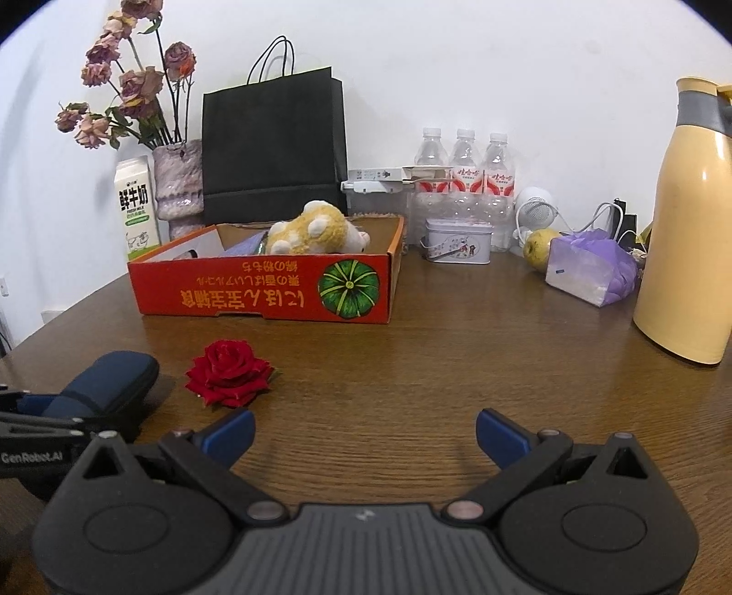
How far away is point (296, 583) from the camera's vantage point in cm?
3.8

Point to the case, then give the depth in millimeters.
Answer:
(109,380), 180 millimeters

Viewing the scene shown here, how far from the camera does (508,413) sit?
0.210 m

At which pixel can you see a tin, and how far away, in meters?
(457, 240), 0.501 meters

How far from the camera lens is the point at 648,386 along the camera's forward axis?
217mm

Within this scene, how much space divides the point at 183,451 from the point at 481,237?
51.2 centimetres

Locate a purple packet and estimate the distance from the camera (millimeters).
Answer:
(590, 270), 361 millimeters

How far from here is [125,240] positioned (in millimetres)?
518

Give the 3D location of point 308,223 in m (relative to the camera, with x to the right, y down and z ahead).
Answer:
(-0.067, -0.122, 0.370)

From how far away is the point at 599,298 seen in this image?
0.356 metres

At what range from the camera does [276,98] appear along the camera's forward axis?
17.66 inches

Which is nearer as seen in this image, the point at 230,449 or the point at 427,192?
the point at 230,449

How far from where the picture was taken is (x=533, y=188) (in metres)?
0.530

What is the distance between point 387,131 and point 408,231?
204 millimetres

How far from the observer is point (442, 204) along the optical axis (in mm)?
560

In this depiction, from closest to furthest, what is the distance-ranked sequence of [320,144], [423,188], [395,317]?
[395,317], [320,144], [423,188]

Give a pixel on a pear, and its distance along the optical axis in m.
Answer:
(540, 247), 0.448 m

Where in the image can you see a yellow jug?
(686, 228)

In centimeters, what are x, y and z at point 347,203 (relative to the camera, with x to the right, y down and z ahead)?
(-3.1, -20.6, 52.8)

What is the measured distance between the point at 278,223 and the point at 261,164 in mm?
203

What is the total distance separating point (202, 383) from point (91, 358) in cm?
19.6

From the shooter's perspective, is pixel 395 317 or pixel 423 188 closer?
pixel 395 317
